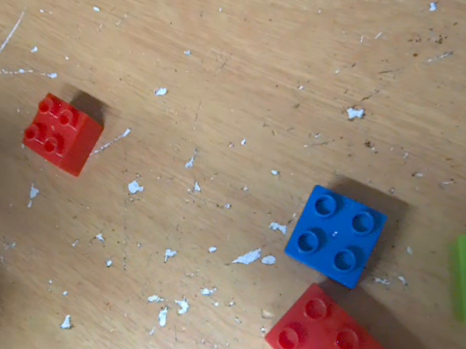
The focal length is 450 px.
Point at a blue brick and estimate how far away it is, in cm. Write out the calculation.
Location: (340, 227)
Edges: (318, 270), (353, 200)
Size in pixels = sqrt((353 - 318)**2 + (270 - 200)**2) = 78 px
Actual size ~ 3.1 cm
Distance = focal length * actual size / size in pixels = 450 * 3.1 / 78 = 17.9 cm
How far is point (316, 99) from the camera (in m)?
0.22
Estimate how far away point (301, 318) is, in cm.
18.6
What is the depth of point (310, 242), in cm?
18.9
